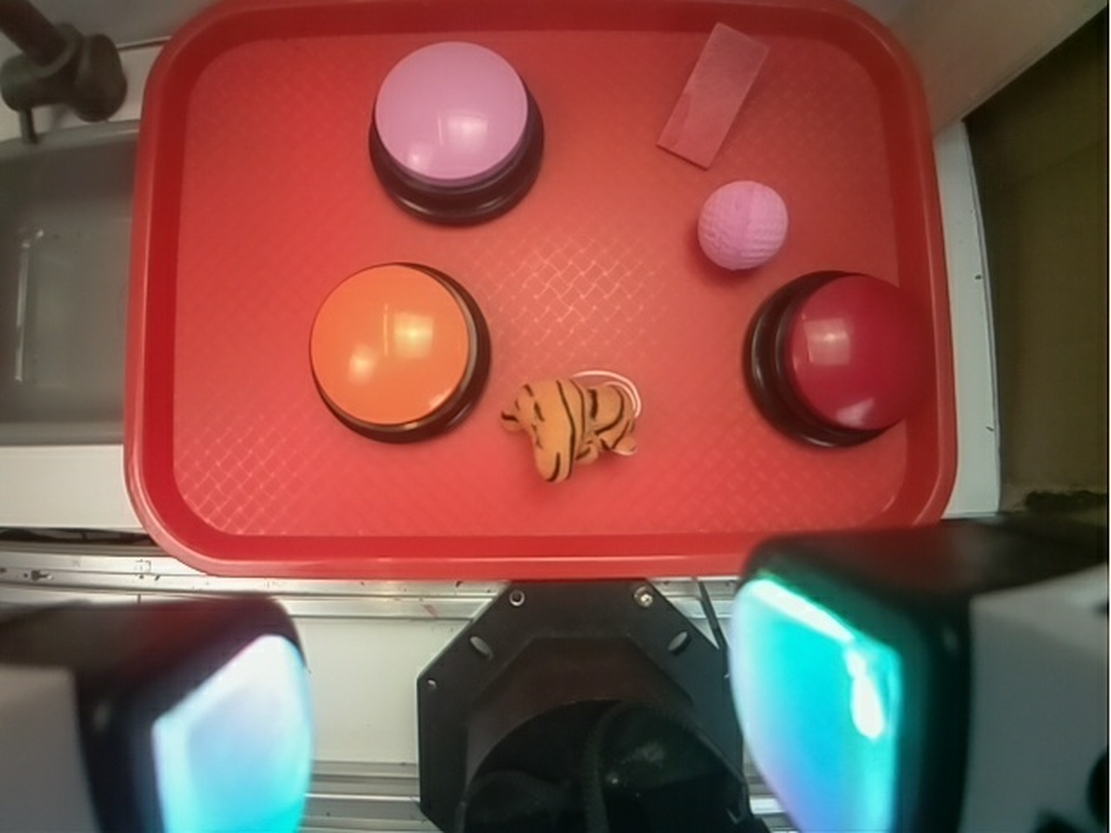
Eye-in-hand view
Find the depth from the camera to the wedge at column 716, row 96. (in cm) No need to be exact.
28 cm
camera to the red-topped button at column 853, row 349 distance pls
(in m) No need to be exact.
0.26 m
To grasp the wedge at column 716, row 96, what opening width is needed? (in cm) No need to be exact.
3 cm
